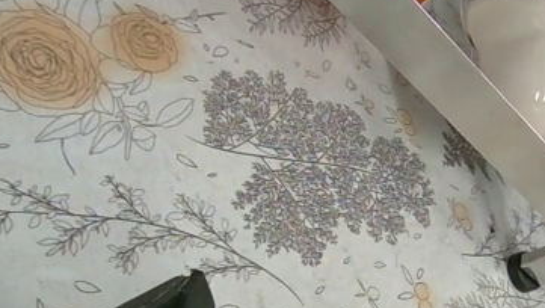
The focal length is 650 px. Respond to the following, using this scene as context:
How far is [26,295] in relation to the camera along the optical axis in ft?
0.695

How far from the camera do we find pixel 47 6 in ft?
0.842

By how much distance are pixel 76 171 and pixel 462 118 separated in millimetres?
157

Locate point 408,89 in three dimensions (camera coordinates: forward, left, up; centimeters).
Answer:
(35.7, -7.6, 3.6)

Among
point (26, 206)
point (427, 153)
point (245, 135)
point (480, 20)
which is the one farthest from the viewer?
point (427, 153)

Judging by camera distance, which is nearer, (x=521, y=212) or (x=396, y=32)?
(x=396, y=32)

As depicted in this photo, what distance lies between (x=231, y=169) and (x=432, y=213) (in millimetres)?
117

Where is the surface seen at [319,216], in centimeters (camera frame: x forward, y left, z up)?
(28.6, -2.1, -2.8)

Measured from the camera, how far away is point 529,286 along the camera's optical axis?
0.344 metres

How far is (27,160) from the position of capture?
0.229m

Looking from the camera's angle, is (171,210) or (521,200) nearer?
(171,210)

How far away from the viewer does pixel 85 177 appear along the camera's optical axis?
0.237m

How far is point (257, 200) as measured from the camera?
27.2 centimetres

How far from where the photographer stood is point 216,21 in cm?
29.8

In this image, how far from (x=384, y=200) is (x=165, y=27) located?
12.5 centimetres

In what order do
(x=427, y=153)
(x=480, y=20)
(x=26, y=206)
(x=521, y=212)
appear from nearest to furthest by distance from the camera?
(x=26, y=206) → (x=480, y=20) → (x=427, y=153) → (x=521, y=212)

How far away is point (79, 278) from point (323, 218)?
0.107 meters

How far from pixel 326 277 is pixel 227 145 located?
69 millimetres

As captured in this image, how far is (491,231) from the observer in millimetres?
351

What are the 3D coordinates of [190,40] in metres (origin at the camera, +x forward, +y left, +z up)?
(0.286, 0.032, 0.047)

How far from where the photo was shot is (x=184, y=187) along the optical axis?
257 millimetres

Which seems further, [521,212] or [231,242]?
[521,212]

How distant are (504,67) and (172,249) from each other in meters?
0.176
